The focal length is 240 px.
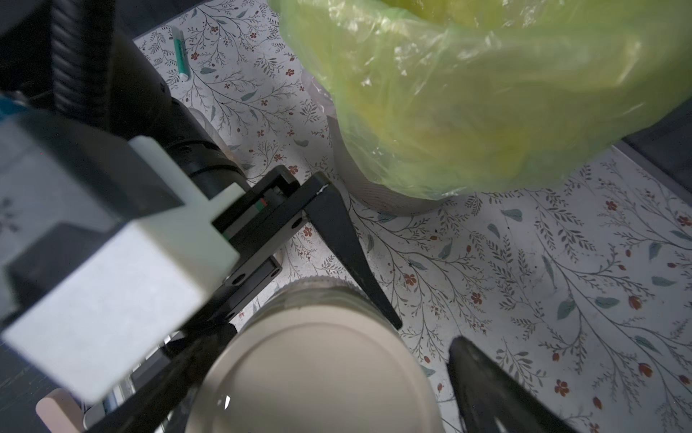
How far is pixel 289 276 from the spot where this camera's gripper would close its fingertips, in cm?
27.1

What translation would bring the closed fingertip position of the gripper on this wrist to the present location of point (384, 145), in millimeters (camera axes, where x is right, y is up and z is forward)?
(32, 92, 64)

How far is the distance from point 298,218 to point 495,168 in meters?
0.131

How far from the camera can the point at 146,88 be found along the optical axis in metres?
0.121

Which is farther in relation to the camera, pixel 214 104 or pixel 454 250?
pixel 214 104

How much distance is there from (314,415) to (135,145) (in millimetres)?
97

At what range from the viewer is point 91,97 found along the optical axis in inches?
2.64

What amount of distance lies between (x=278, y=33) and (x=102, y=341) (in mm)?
594

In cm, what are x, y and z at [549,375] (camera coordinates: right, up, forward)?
(26.7, -18.8, 30.1)

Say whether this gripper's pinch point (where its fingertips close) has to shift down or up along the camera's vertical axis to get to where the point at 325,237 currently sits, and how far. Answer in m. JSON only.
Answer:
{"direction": "up", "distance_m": 0.039}

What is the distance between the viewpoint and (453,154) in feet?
0.491

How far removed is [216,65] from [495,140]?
53.9 centimetres

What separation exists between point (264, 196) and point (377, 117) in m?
0.078

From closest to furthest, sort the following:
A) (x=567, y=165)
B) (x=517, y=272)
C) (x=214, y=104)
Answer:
(x=567, y=165), (x=517, y=272), (x=214, y=104)

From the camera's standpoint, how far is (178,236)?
0.185 ft

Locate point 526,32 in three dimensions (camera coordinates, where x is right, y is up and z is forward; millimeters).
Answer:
(76, 66, 96)

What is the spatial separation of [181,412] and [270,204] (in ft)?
0.266

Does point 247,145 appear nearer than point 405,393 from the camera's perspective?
No

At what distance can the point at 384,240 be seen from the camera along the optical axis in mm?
364

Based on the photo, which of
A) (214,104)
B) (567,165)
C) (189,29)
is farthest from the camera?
(189,29)

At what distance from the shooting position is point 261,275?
0.160 metres

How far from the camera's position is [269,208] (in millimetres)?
123

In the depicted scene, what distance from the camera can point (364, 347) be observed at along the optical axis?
8.1 centimetres

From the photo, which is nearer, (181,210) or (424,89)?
(181,210)

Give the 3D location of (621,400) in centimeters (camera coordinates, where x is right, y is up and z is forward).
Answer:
(34.2, -20.9, 29.0)

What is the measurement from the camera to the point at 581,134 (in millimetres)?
128

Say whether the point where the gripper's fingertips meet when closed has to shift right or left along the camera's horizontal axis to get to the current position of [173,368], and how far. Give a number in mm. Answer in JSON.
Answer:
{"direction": "left", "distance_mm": 52}
